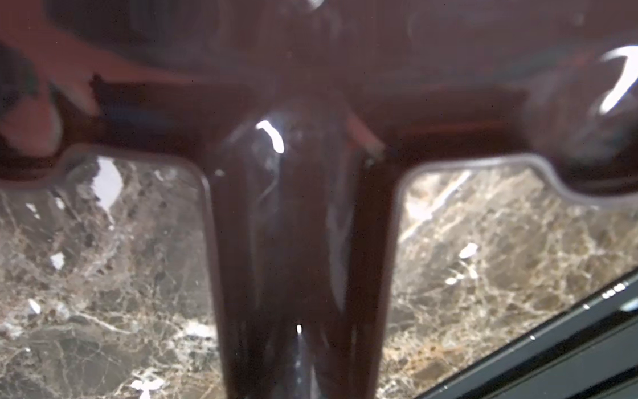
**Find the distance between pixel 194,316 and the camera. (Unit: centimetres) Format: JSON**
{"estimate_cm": 13.2}

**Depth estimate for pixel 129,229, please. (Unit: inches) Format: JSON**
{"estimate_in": 4.4}

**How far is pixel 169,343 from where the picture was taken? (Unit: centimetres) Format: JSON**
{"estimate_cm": 13.9}

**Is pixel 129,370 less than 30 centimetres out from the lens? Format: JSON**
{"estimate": true}

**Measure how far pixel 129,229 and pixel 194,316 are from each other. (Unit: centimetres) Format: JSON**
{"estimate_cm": 3.8}

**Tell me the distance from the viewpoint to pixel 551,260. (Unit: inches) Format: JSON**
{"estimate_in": 4.6}

